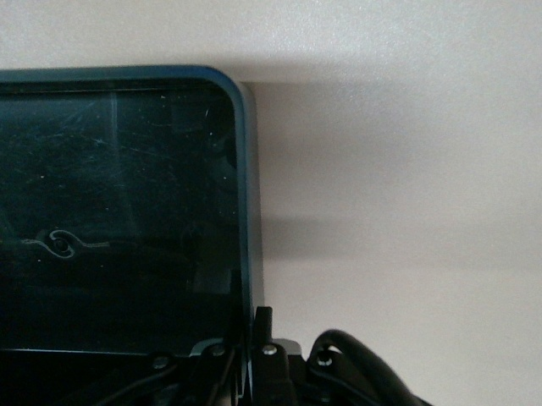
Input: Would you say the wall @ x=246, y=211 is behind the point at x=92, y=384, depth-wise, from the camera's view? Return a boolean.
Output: True
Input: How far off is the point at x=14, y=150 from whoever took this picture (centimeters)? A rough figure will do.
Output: Approx. 22 centimeters
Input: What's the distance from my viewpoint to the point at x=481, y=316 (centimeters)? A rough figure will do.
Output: Approx. 24 centimeters
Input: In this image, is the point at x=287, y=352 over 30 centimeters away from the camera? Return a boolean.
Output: False
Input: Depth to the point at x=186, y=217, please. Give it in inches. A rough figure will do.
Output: Approx. 9 inches
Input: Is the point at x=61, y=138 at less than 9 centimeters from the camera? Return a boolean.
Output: False
